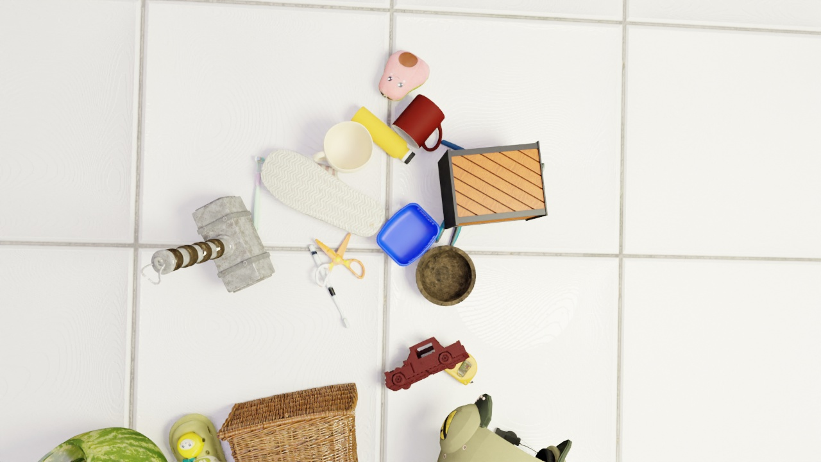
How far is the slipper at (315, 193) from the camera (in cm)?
118.1
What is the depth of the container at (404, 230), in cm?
118.9
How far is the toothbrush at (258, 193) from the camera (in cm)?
118.8
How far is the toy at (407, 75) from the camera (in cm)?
119.6
